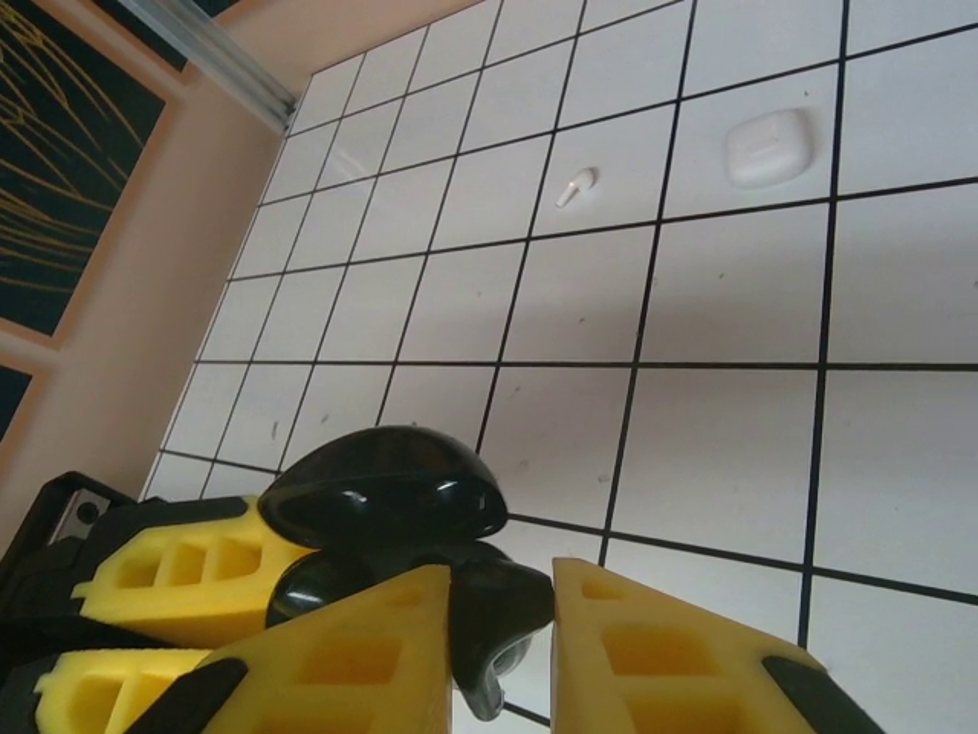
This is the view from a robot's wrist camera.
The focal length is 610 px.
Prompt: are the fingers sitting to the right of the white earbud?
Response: no

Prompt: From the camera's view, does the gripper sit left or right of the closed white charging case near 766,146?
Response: left

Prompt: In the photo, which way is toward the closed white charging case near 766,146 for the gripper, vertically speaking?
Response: up

